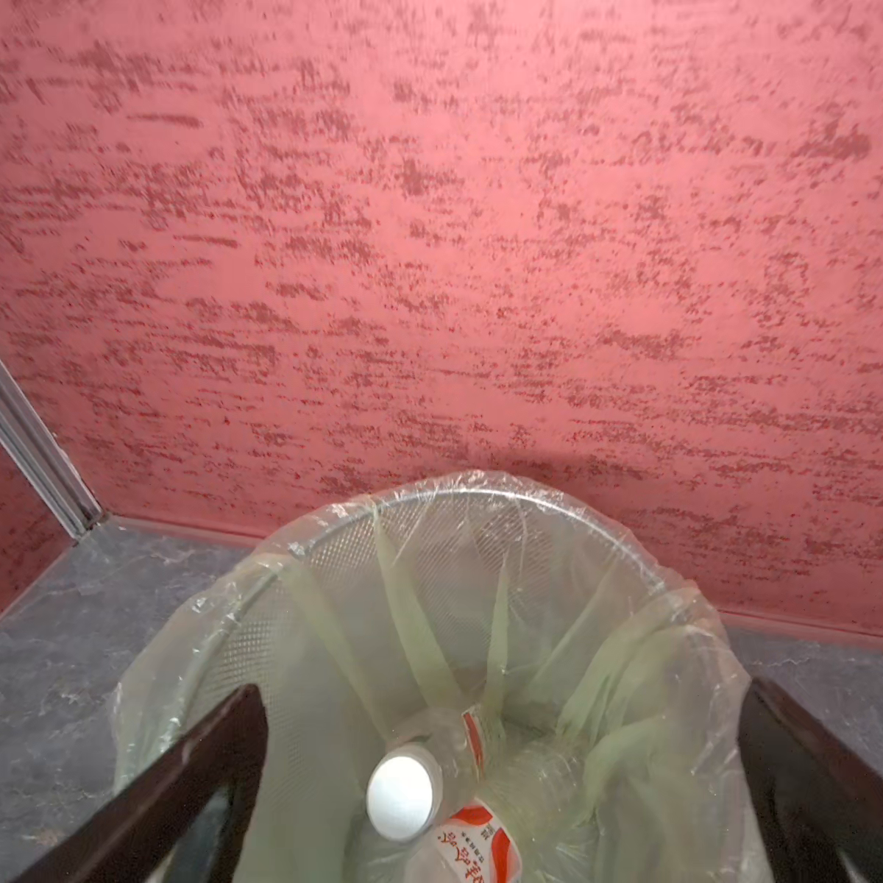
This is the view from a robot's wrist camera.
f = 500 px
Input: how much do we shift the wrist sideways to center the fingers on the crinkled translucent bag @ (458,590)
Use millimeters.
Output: left 26 mm
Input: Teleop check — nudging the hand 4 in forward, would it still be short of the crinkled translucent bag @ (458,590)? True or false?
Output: true
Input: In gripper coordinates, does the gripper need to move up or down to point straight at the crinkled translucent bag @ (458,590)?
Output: down
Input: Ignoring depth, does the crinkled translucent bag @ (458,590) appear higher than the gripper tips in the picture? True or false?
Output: true
